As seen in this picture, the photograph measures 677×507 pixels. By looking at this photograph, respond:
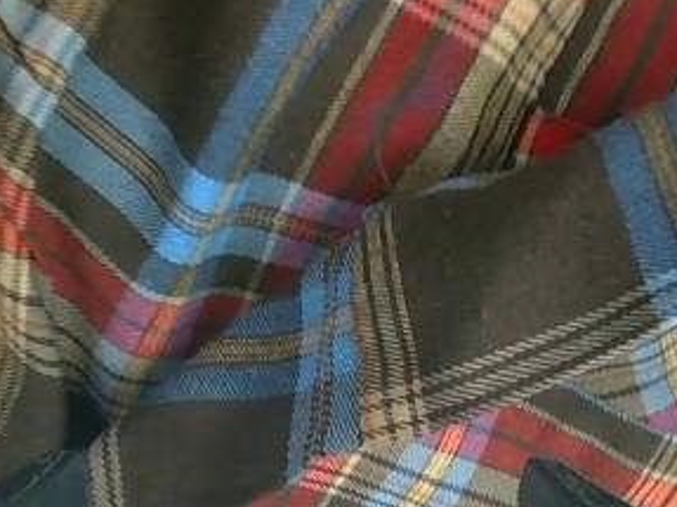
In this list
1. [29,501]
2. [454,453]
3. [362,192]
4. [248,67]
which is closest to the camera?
[29,501]

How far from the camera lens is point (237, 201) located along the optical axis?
7.62 inches

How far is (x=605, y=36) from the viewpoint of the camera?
21.0 centimetres

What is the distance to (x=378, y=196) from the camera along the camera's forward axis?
0.20 m

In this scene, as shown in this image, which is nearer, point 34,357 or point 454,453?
point 34,357

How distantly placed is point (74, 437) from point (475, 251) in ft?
0.33

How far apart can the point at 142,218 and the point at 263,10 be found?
4.7 centimetres

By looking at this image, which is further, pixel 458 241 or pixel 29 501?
pixel 458 241

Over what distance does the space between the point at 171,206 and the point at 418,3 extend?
0.06 metres

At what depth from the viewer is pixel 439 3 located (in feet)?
0.63

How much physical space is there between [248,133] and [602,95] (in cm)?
8.4

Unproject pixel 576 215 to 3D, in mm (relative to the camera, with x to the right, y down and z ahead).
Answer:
(45, -7, 180)

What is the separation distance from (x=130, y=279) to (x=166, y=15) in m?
0.05

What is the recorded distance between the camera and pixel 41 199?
18.5cm

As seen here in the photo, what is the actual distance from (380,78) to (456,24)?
0.060 ft

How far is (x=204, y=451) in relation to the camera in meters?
0.19

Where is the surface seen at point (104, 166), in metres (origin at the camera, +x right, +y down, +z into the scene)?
(-0.047, -0.017, 0.187)

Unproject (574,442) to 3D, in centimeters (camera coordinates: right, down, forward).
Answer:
(6.0, 4.9, 23.5)

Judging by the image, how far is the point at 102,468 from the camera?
0.648 feet

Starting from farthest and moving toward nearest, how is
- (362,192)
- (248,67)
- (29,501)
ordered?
(362,192), (248,67), (29,501)

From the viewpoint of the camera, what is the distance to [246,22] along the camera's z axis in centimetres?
17.5

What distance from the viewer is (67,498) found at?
0.14 metres

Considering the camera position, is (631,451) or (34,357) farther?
(631,451)
